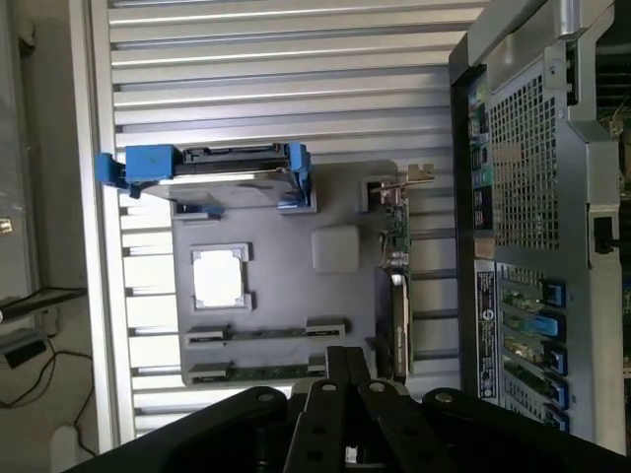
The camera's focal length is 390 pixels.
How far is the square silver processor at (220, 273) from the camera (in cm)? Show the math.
True span: about 5.9 cm
Endpoints: (220, 244), (222, 308)
Apparent span = sqrt((222 - 220)^2 + (308 - 244)^2) = 64 px
Depth = focal length * true span / apparent span = 390 * 5.9 / 64 = 36.0 cm
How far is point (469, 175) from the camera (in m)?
0.355
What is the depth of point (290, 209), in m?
0.335
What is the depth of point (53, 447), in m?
1.213
